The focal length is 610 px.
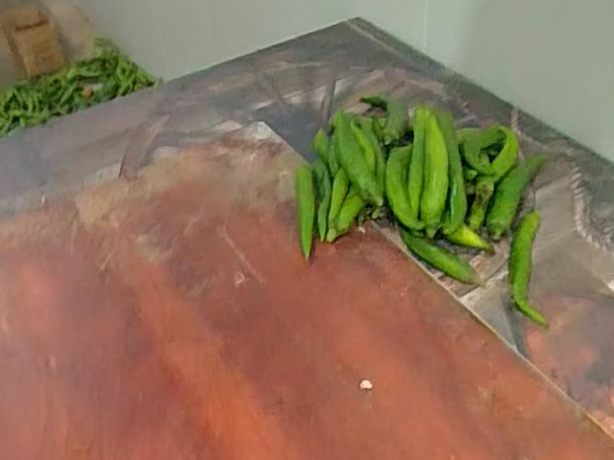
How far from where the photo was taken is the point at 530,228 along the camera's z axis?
61.2 centimetres

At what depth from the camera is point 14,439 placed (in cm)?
47.2

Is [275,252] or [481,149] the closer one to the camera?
[275,252]

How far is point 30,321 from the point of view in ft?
1.852

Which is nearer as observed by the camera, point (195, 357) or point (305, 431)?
point (305, 431)

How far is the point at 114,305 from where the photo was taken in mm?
567

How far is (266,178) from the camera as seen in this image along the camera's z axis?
0.680 metres

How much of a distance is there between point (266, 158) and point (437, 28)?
0.559 m

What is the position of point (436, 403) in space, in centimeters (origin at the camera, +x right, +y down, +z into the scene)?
(9.8, 13.1, 46.8)

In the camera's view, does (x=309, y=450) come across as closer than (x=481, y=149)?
Yes

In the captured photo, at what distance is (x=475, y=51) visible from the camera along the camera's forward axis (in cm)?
114.3

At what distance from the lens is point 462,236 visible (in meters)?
0.575

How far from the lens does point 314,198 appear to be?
2.041ft

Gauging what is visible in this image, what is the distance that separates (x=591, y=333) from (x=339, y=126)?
36.4 centimetres

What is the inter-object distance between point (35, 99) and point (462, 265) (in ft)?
6.355

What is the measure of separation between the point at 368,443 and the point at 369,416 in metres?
0.022

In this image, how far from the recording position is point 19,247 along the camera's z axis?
24.49 inches

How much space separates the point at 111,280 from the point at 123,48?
177.9cm

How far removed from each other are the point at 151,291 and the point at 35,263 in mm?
130

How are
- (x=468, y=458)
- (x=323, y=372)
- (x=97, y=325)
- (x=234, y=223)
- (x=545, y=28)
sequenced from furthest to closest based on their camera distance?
1. (x=545, y=28)
2. (x=234, y=223)
3. (x=97, y=325)
4. (x=323, y=372)
5. (x=468, y=458)

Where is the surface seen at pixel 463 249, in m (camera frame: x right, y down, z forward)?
(0.152, 0.018, 0.594)

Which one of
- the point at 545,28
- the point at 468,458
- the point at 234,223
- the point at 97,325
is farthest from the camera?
the point at 545,28

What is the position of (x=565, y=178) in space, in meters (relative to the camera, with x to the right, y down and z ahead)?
(0.287, -0.057, 0.679)
